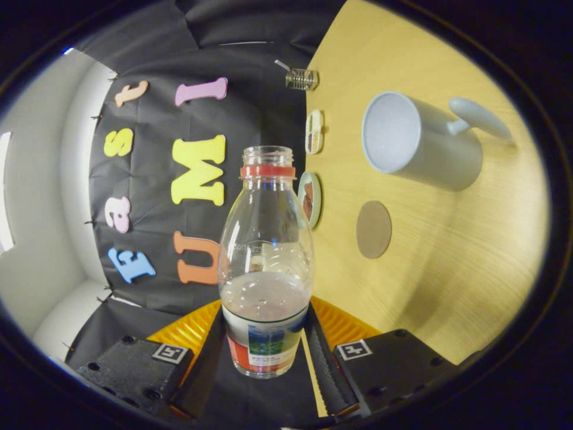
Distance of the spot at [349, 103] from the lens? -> 37.4 centimetres
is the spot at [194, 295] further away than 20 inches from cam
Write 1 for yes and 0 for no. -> 1
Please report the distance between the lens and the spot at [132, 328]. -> 64.5 centimetres
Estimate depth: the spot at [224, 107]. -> 72.1 centimetres
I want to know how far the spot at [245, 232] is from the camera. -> 9.5 centimetres
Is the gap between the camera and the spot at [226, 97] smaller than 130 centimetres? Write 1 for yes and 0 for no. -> 1
